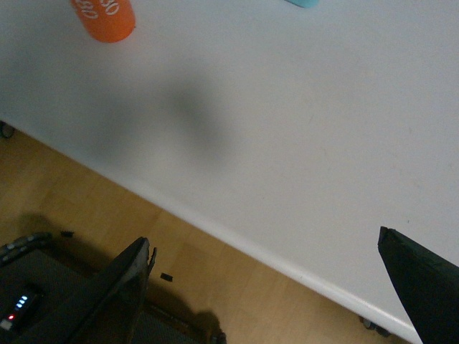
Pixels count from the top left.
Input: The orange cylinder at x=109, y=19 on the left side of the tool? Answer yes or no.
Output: Yes.
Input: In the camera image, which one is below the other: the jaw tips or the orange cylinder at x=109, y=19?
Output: The jaw tips.
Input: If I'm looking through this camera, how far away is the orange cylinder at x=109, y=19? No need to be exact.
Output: Approx. 229mm.
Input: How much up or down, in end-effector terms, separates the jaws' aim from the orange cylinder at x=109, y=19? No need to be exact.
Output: Up by 64mm.
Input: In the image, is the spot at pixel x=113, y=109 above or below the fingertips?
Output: Above.
